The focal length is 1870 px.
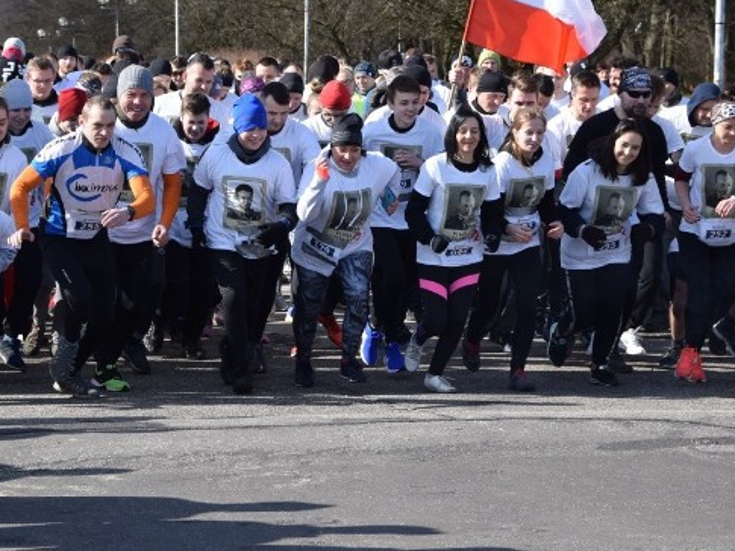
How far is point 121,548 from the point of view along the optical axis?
23.4 feet

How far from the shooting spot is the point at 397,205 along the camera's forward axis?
12.1 meters

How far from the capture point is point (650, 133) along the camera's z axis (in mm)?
11825

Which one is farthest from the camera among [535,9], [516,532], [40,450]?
[535,9]

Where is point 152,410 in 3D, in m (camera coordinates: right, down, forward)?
(-1.20, 0.76, 10.43)

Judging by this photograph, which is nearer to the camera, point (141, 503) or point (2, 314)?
point (141, 503)

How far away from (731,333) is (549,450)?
416 cm

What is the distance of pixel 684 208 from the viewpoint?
469 inches

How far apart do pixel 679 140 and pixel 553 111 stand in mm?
2816

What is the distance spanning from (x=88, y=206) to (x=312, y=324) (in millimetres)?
1577

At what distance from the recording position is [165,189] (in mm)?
11419

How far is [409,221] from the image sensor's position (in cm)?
1129

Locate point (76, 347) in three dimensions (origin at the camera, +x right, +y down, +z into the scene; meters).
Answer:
(-1.70, 0.42, 10.94)

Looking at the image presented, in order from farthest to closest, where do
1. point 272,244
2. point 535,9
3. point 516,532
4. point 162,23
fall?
point 162,23
point 535,9
point 272,244
point 516,532

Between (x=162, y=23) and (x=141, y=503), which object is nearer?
(x=141, y=503)

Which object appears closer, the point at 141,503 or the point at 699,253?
the point at 141,503

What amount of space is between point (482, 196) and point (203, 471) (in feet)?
10.8

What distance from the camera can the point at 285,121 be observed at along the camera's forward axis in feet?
40.8

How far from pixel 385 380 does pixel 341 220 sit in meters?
1.12

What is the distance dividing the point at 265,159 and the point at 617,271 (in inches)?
89.5

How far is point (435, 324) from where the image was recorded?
37.2 feet

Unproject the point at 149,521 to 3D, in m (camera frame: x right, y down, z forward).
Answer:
(-0.89, 1.00, 7.62)

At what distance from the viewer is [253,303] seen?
1138 cm
